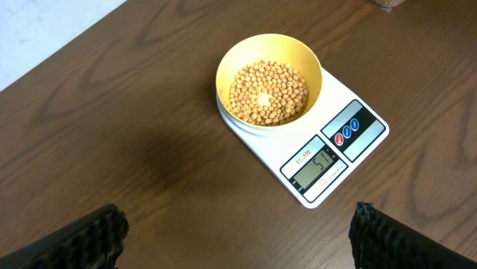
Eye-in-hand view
[INFO] the pale-yellow bowl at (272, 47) position wrt fingertips: Right: 2 inches; up: 1 inch; forward: 10 inches
[INFO] side shift to align with the white scale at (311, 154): Right: 4 inches
[INFO] remaining stroke from the gripper tips to the white scale: 7 inches
